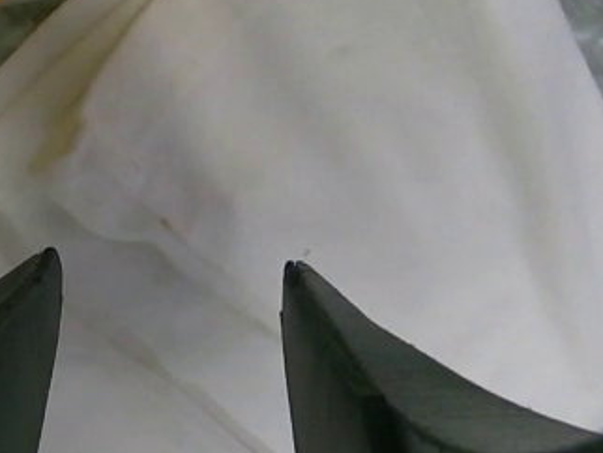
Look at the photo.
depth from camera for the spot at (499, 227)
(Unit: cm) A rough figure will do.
25 cm.
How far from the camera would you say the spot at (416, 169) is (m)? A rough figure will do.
0.22 m.
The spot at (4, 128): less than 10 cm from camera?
No.
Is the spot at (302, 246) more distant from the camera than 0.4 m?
No.
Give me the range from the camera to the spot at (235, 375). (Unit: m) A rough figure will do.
0.23 m.
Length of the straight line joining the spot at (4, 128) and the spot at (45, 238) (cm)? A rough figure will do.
3 cm.
